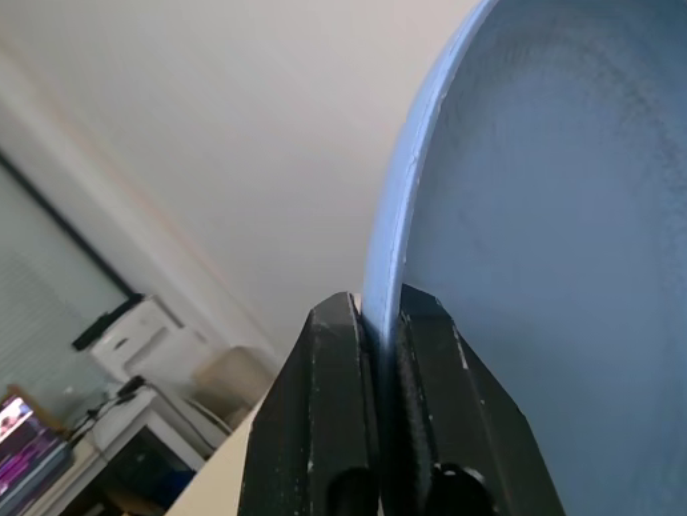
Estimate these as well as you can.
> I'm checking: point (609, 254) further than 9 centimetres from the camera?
Yes
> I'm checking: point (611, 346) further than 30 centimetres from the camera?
No
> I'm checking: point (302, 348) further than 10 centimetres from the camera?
No
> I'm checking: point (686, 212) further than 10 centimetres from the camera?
Yes
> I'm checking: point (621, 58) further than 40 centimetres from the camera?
No
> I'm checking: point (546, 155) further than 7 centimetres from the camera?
Yes
